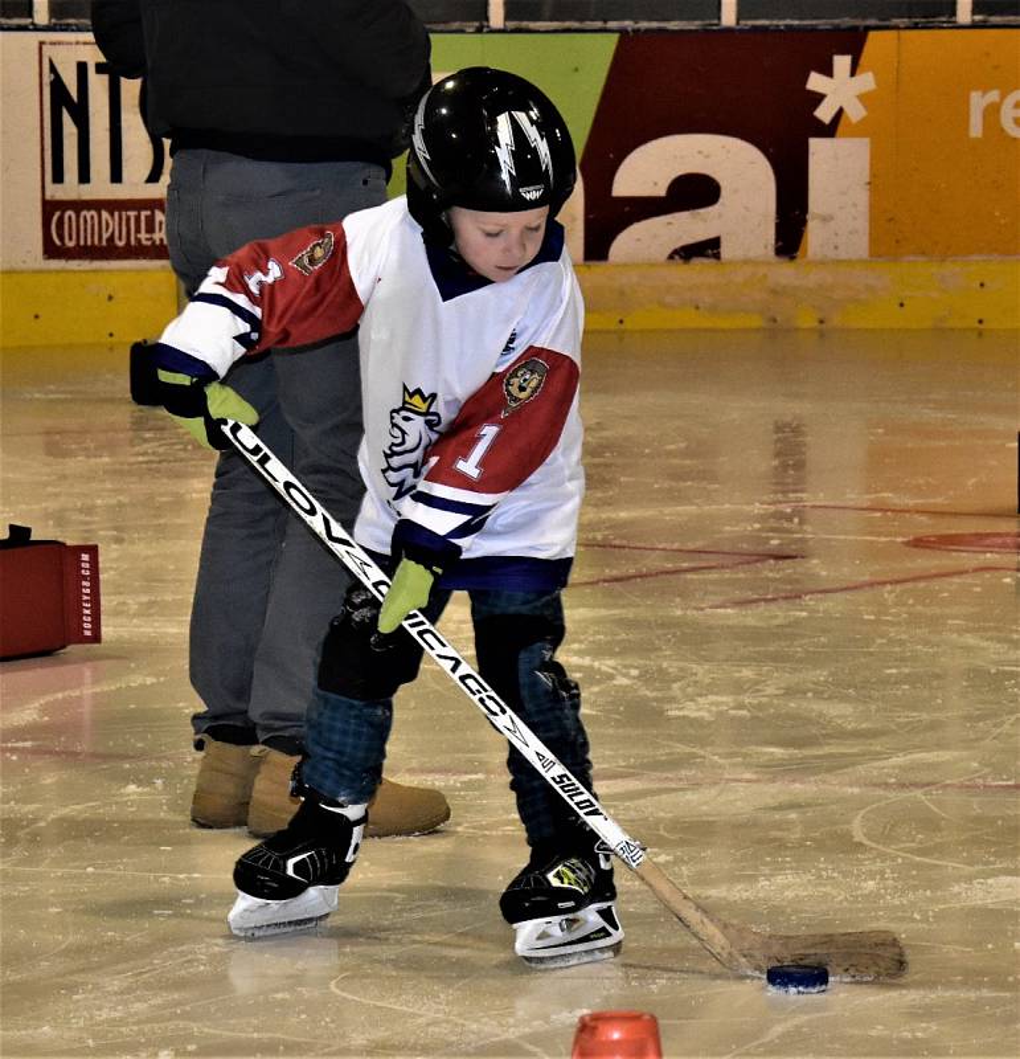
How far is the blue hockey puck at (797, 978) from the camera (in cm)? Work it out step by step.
Edge pixels: (765, 978), (830, 978)
Real size ≈ 7.3 cm
Size in pixels = 830 - 765 = 65 px
Focal length ≈ 4820 px
Depth = focal length · real size / size in pixels = 4820 · 7.3 / 65 = 541.3 cm
